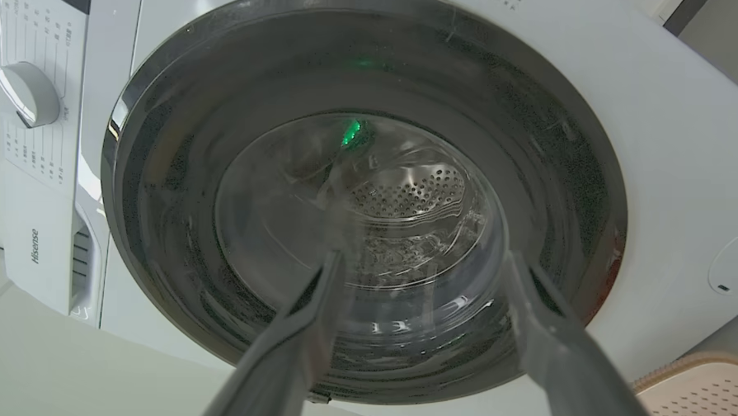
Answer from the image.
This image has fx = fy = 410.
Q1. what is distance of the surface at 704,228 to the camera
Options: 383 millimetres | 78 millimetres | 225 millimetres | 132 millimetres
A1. 383 millimetres

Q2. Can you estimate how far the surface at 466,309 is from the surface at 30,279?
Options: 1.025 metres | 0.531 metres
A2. 0.531 metres

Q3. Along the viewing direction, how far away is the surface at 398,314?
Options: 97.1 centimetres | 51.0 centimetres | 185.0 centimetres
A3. 51.0 centimetres

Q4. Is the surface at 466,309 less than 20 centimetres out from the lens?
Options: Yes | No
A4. No

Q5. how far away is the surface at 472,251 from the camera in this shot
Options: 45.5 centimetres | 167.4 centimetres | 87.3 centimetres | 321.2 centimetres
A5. 45.5 centimetres

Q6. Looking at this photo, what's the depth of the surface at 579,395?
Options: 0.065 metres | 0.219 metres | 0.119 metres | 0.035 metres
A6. 0.065 metres

